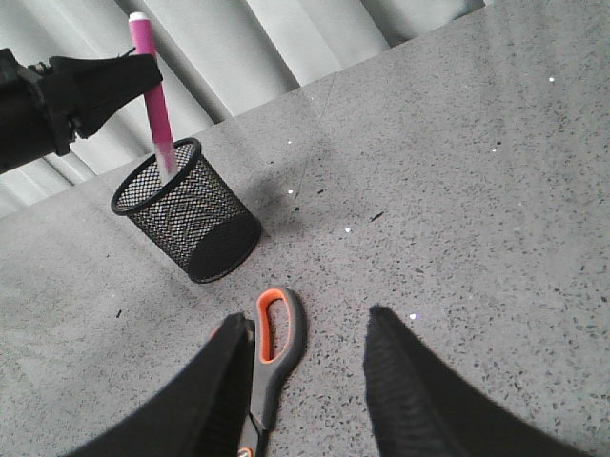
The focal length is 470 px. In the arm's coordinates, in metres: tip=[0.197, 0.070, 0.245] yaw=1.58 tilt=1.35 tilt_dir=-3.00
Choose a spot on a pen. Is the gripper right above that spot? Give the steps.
Pen: at (140, 29)
Going straight down, the gripper lands: below the image
Gap right in the image ~ -0.099 m
Gap up in the image ~ 0.295 m
Image right, in the arm's axes = (cos(yaw), sin(yaw)) = (cos(1.58), sin(1.58)) = (-0.009, 1.000)
Image up, in the arm's axes = (-sin(yaw), cos(yaw)) = (-1.000, -0.009)
Move = gap right * image right + gap up * image up = -0.099 * (-0.009, 1.000) + 0.295 * (-1.000, -0.009) = (-0.294, -0.102) m
New position = tip + move = (0.197, 0.070) + (-0.294, -0.102) = (-0.097, -0.032) m
Distance to move = sqrt((-0.294)**2 + (-0.102)**2) = 0.311 m
Lined up (within 0.02 m)? 0.311 >= 0.02, so no
